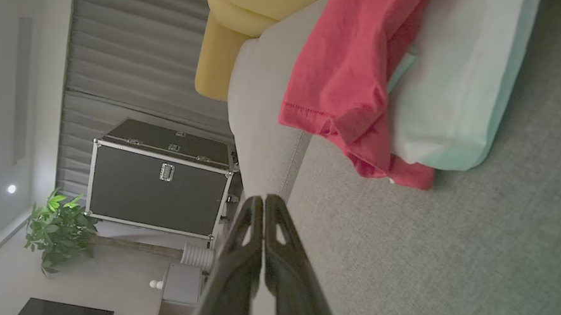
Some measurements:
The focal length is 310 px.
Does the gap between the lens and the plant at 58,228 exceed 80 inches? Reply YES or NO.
YES
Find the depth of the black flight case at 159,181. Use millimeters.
2657 millimeters
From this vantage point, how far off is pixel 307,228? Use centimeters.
31.9 centimeters
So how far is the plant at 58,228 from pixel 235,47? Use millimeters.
2380 millimeters
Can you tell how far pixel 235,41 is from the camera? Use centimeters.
264.3 centimeters
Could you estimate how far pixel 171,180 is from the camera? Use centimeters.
267.3 centimeters
